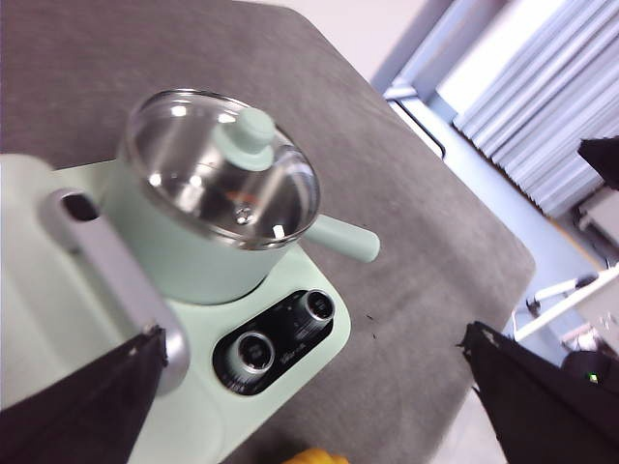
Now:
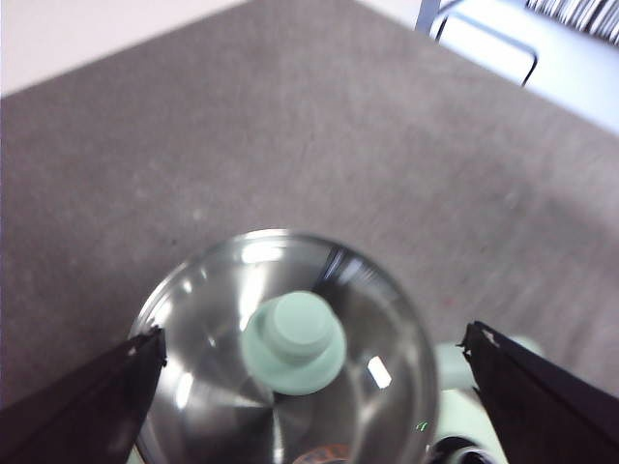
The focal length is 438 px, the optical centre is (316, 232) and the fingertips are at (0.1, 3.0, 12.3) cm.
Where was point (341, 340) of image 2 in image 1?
[272, 153]
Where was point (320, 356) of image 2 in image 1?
[259, 153]
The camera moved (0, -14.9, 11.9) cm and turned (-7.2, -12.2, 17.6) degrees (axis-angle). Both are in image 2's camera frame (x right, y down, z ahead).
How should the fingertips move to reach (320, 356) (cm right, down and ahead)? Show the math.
Match in image 1: (259, 153)
Lens distortion: small
With the camera's turn undone = (259, 153) rotated by (7.2, 12.2, -17.6) degrees = (321, 104)
Disparity in y = 104 - 356 = -252 px
Pixels from centre = 104 - 232 = -128 px
Depth = (focal length * move down - pixels from centre * move ahead) / disparity = (438 * (-14.9) - (-128) * 11.9) / (-252) = (-6526.2 - (-1523.2)) / (-252) = -5003 / (-252) = 19.9 cm
Right of the camera = (x - centre x) * depth / focal length = (320 - 316) * 19.9 / 438 = 0.2 cm
Down from the camera = (y - centre y) * depth / focal length = (356 - 232) * 19.9 / 438 = 5.6 cm
Offset = (right, down, depth) - fingertips = (0.2, 5.6, 19.9) - (0.1, 3.0, 12.3) = (0.1, 2.6, 7.6) cm
If I closed now, would that point be between the fingertips? no
